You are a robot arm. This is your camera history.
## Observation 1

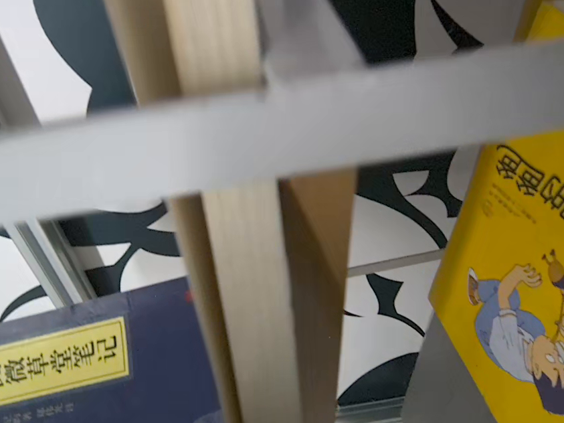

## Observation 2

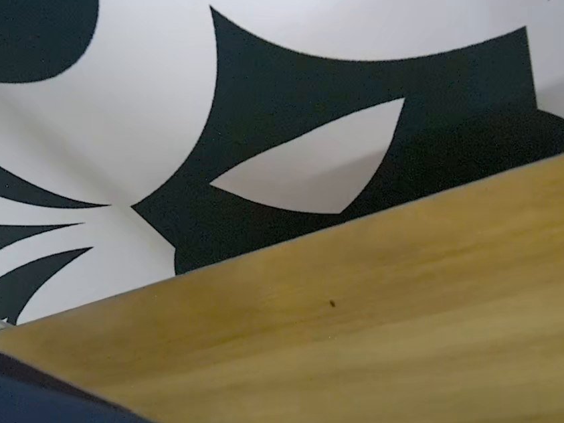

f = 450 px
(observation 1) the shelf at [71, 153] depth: 5.0 centimeters
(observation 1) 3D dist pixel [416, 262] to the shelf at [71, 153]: 52.5 centimeters
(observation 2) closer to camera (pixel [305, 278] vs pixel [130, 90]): pixel [305, 278]
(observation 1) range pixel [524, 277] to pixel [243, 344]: 22.2 centimeters
